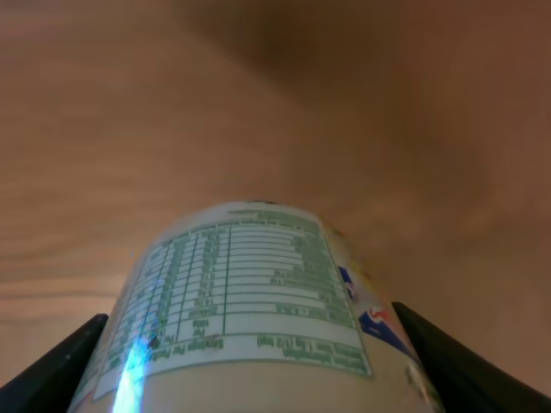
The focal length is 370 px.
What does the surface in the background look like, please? It is a brown, wood-like surface that appears blurry.
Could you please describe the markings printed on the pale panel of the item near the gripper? It has a green table with rows, dividing lines and small blurry text on a pale background.
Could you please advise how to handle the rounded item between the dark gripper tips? Hold it gently but securely from both sides, taking care not to squeeze too hard in case it dents.
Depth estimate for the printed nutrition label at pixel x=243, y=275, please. 2.7 inches.
